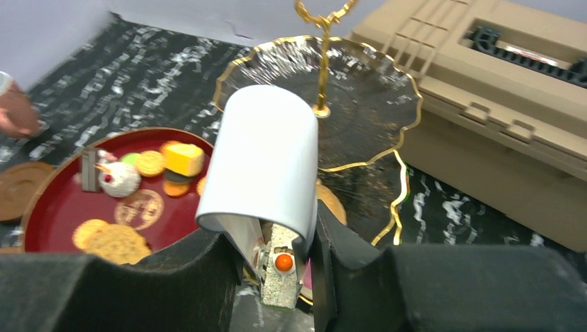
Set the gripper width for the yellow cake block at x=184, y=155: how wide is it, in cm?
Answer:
approximately 6.0cm
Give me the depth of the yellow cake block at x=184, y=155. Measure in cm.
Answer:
approximately 46.5cm
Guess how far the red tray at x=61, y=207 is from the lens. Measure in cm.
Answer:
approximately 46.7cm
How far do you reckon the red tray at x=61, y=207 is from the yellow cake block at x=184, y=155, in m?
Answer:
approximately 0.212m
